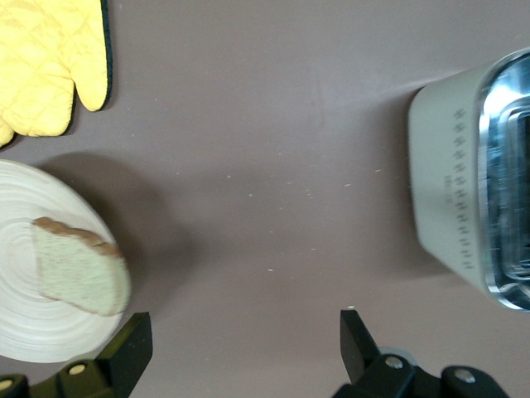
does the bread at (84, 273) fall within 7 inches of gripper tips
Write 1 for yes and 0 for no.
0

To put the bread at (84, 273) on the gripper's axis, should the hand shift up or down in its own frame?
down

